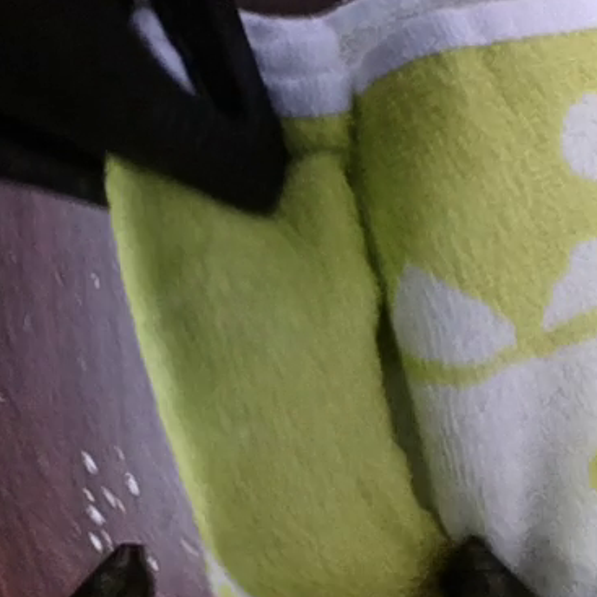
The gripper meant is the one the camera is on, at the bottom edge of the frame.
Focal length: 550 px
How much should the hand move up or down, in its own frame, to line up with the towel near (549, 173)? Roughly is fine.
Up by 69 mm.
